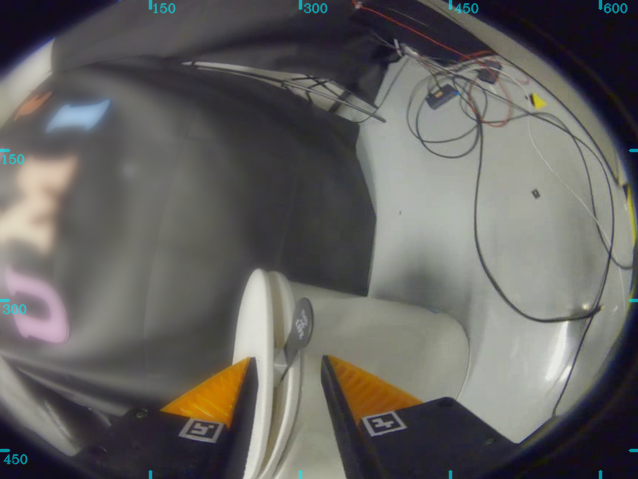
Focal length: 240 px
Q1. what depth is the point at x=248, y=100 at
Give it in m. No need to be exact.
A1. 0.60 m.

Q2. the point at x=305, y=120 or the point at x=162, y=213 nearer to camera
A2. The point at x=162, y=213.

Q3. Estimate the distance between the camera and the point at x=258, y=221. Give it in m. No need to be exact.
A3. 0.56 m.

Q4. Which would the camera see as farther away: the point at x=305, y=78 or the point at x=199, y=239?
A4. The point at x=305, y=78.

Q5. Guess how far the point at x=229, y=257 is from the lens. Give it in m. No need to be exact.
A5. 0.53 m.

